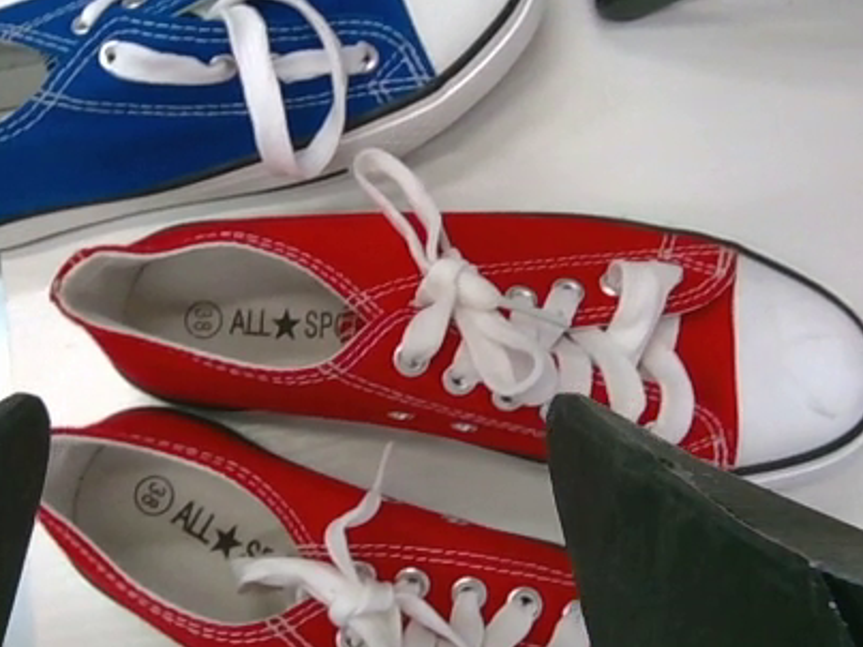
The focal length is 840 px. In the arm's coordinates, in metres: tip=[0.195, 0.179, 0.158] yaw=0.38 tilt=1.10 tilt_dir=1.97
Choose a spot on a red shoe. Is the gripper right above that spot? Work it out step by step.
Red shoe: pixel (174, 515)
Going straight down, the gripper lands at: (314, 458)
Error right in the image ≈ -0.045 m
Error up in the image ≈ -0.020 m
Image right, in the arm's axes = (cos(yaw), sin(yaw)) = (cos(0.38), sin(0.38)) = (0.929, 0.371)
Image up, in the arm's axes = (-sin(yaw), cos(yaw)) = (-0.371, 0.929)
Move = error right · image right + error up · image up = -0.045 · (0.929, 0.371) + (-0.020) · (-0.371, 0.929) = (-0.034, -0.035) m
Goal = tip + move = (0.195, 0.179) + (-0.034, -0.035) = (0.161, 0.144) m
Length of the move = √((-0.034)² + (-0.035)²) = 0.049 m
Lined up (within 0.02 m)? 0.049 ≥ 0.02, so no
